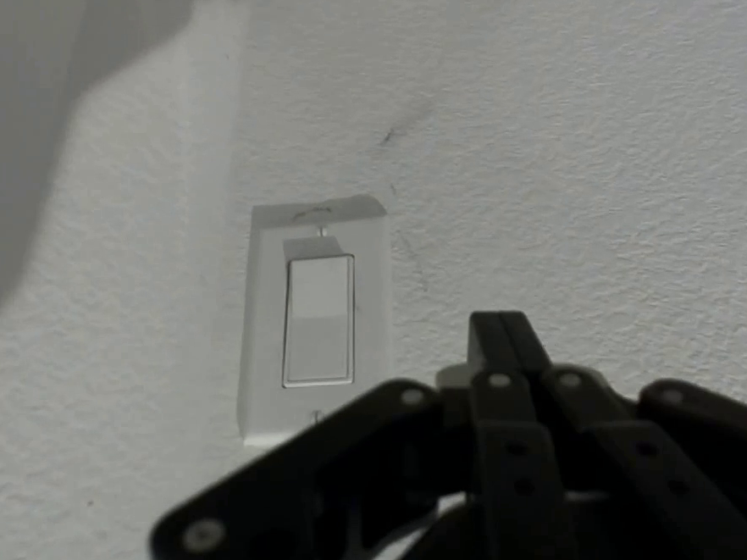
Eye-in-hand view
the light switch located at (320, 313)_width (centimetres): 3.3
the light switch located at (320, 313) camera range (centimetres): 29.7
